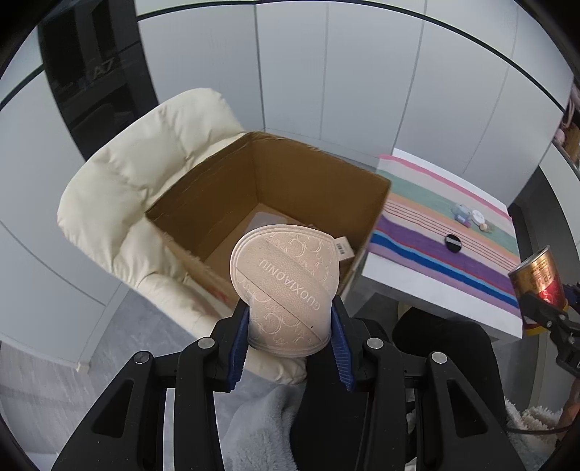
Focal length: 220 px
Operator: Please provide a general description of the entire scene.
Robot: The view looks down on a room with pale panelled walls and a grey floor. A brown container rests on a cream padded seat, and a white table with a multicoloured striped covering and a few small items stands near the far wall. Black gripper parts and a round, pinkish-beige patterned object appear in the foreground.
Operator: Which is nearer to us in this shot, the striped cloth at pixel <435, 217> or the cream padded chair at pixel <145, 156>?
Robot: The cream padded chair.
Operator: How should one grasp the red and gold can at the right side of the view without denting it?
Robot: Gently, around its sides.
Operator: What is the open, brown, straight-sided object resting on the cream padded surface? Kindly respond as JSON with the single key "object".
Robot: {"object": "cardboard box"}
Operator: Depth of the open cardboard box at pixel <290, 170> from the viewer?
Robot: 43.5 centimeters.
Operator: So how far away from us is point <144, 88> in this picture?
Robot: 55.3 centimeters.
